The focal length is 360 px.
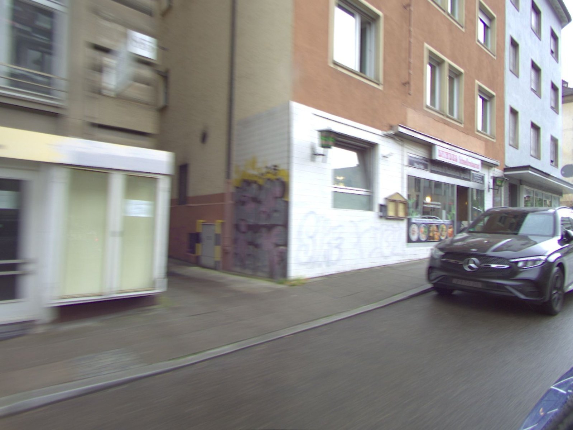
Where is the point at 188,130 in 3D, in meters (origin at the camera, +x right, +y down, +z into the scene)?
(-2.95, -2.45, 10.62)

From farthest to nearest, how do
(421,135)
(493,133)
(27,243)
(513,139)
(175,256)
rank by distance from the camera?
1. (513,139)
2. (493,133)
3. (175,256)
4. (421,135)
5. (27,243)

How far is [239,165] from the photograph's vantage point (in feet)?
27.9

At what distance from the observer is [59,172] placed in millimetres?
4127

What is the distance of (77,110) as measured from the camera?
4.51 metres

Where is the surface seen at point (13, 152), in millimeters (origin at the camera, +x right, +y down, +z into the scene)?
(-2986, -653, 3794)

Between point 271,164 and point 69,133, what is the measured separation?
401 centimetres

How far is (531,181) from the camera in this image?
1779 cm

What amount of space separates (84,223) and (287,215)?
3.73 m

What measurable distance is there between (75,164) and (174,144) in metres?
7.36

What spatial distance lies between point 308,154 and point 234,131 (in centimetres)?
230

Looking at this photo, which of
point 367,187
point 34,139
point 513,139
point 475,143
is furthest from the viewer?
point 513,139

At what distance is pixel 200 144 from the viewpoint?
33.0 feet

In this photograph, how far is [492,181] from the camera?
47.3ft

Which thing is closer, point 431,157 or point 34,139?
point 34,139

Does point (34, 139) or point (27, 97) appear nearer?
point (34, 139)

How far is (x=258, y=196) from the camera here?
7.95 m

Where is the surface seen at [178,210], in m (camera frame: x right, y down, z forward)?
(-3.37, -0.12, 10.92)

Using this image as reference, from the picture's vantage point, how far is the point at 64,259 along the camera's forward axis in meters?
4.45

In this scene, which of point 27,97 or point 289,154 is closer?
point 27,97

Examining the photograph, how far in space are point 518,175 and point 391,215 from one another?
10649mm

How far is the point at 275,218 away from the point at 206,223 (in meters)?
2.62

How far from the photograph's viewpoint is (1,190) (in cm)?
424
